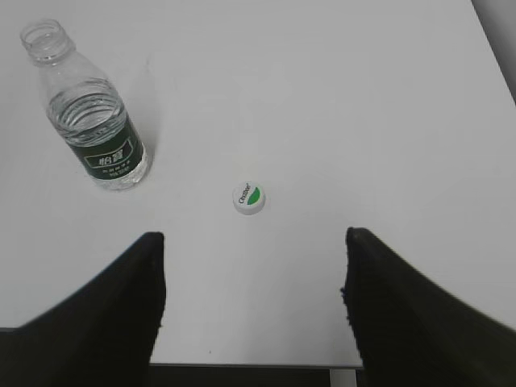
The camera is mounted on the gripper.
The bottle at 91,121 is positioned to the gripper's left.
The Euclidean distance from the gripper fingertips to the cap at 250,198 is 250 mm.
